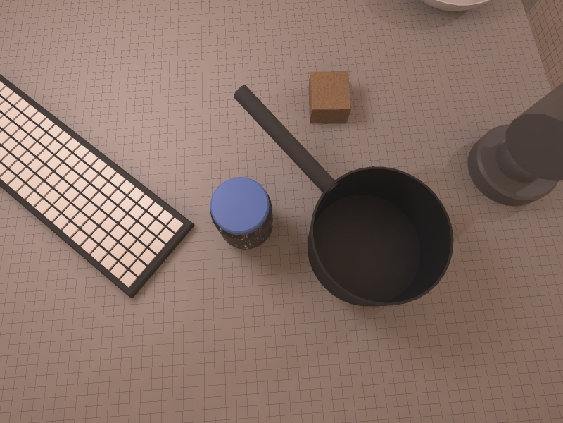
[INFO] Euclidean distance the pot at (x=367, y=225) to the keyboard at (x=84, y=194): 41.6 cm
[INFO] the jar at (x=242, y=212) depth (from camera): 44.1 cm
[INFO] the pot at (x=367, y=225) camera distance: 53.1 cm
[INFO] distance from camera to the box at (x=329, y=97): 54.9 cm
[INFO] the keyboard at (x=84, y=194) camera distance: 53.1 cm
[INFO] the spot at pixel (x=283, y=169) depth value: 56.1 cm
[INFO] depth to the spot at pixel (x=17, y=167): 54.3 cm
